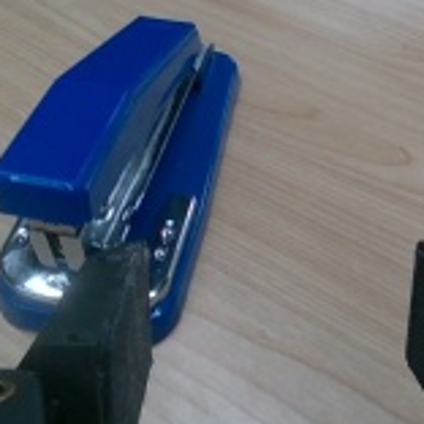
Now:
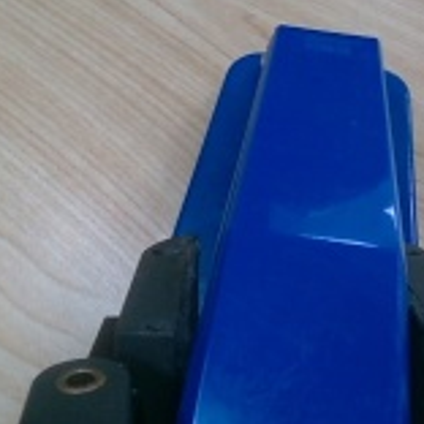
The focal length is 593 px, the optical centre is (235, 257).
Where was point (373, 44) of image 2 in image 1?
[191, 26]
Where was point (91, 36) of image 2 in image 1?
[34, 48]
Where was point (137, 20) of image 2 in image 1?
[66, 37]
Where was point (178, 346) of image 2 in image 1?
on the gripper
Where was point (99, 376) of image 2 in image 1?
on the gripper
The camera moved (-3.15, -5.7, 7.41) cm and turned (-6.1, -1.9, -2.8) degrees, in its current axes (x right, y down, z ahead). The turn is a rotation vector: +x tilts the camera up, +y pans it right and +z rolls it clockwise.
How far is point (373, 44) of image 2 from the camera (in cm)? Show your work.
In image 1: (191, 26)
Lens distortion: small
Corrected for the turn = (191, 26) rotated by (6.1, 1.9, 2.8) degrees = (223, -51)
Disparity in x = 223 - 373 = -150 px
Pixels from centre = 223 - 235 = -12 px
Depth = (focal length · move right - pixels from centre · move ahead) / disparity = (593 · (-3.15) - (-12) · 7.41) / (-150) = (-1867.95 - (-88.92)) / (-150) = -1779.03 / (-150) = 11.9 cm
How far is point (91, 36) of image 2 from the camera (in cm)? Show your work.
In image 1: (34, 48)
Lens distortion: small
Corrected for the turn = (34, 48) rotated by (6.1, 1.9, 2.8) degrees = (59, -33)
Disparity in y = -33 - 36 = -69 px
Pixels from centre = -33 - 257 = -290 px
Depth = (focal length · move down - pixels from centre · move ahead) / disparity = (593 · (-5.7) - (-290) · 7.41) / (-69) = (-3380.1 - (-2148.9)) / (-69) = -1231.2 / (-69) = 17.8 cm
